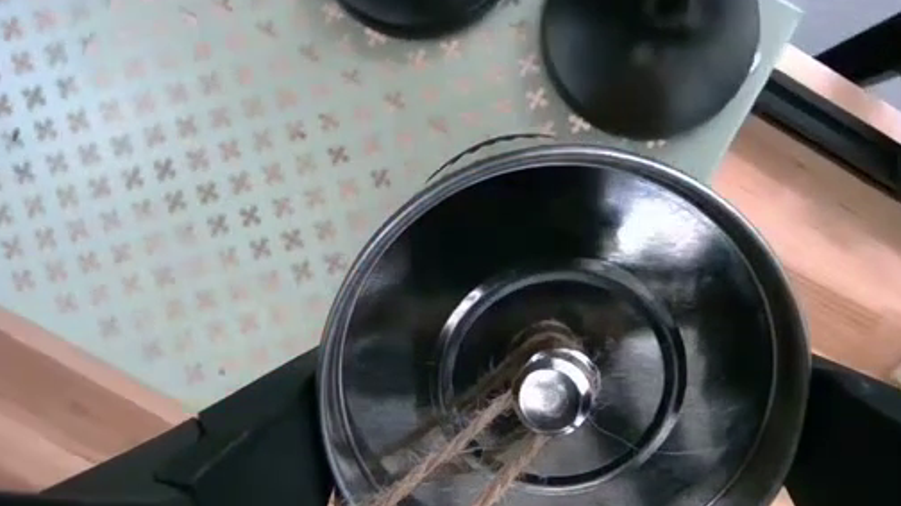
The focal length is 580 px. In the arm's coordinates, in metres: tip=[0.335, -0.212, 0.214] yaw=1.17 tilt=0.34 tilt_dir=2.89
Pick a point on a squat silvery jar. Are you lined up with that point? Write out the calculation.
Squat silvery jar: pixel (560, 387)
Where the gripper would land: (563, 362)
Error right in the image ~ -0.001 m
Error up in the image ~ 0.003 m
Image right, in the arm's axes = (cos(yaw), sin(yaw)) = (cos(1.17), sin(1.17)) = (0.390, 0.921)
Image up, in the arm's axes = (-sin(yaw), cos(yaw)) = (-0.921, 0.390)
Move = error right * image right + error up * image up = -0.001 * (0.390, 0.921) + 0.003 * (-0.921, 0.390) = (-0.003, 0.000) m
Goal = tip + move = (0.335, -0.212) + (-0.003, 0.000) = (0.332, -0.212) m
Distance to move = sqrt((-0.003)**2 + 0.000**2) = 0.003 m
Lined up (within 0.02 m)? 0.003 < 0.02, so yes
